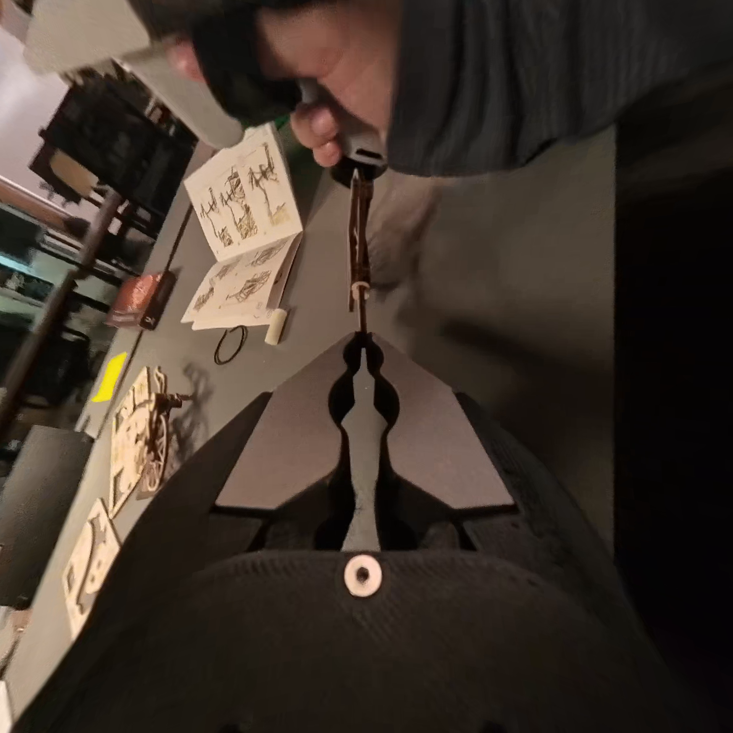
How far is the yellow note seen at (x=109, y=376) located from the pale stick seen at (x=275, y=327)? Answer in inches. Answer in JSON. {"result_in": 18.5}
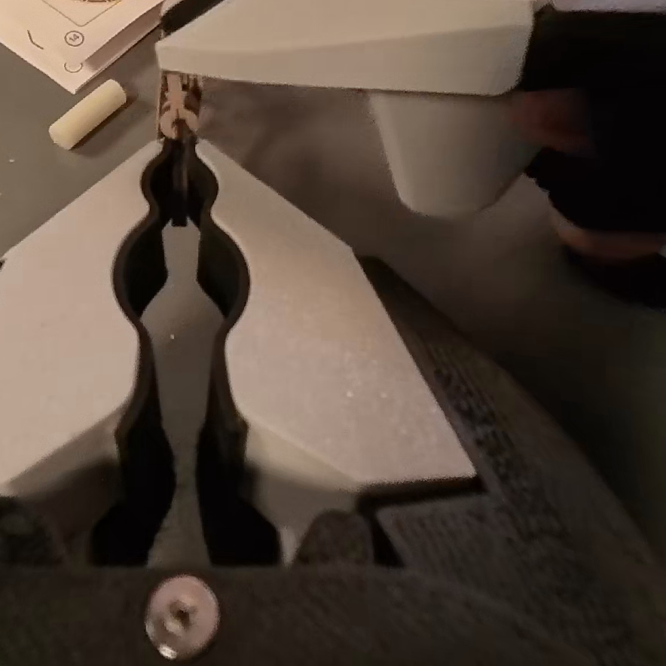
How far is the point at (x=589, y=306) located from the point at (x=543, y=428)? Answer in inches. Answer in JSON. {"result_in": 5.0}
